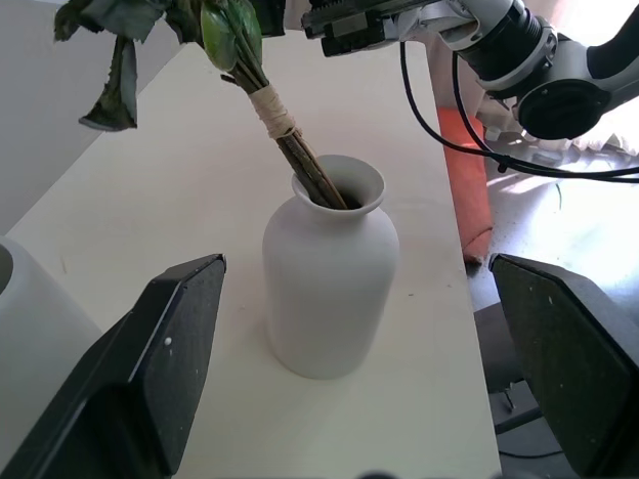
**Question:** Of point (566, 441) and point (424, 341), which is a longer way from the camera?
**Answer:** Point (424, 341).

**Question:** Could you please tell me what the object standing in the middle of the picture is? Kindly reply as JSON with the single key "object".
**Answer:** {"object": "vase"}

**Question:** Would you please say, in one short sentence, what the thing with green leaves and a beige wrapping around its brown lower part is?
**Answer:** It is a bunch of plant stems with leaves, tied together.

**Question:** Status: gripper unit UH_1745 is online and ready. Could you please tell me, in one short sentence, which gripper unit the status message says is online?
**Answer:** The gripper unit that is online is UH_1745.

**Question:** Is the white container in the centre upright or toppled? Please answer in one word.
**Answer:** Upright

**Question:** How far away from the viewer does point (217, 282) sit, in cm?
**Answer:** 10.1cm.

**Question:** Can you tell me which is farther away, point (303, 342) or the point located at (329, 285)?
**Answer:** Point (303, 342).

